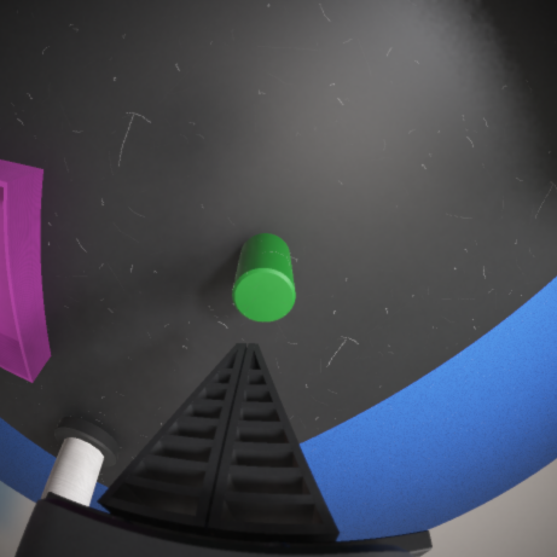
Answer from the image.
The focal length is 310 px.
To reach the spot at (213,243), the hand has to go left.
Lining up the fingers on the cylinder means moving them 0.4 centimeters right and 1.6 centimeters up.
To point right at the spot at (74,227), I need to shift 13.9 centimeters left and 3.6 centimeters up.
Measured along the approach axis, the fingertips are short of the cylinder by 3.8 centimeters.
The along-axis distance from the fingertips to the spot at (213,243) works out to 8.8 centimeters.
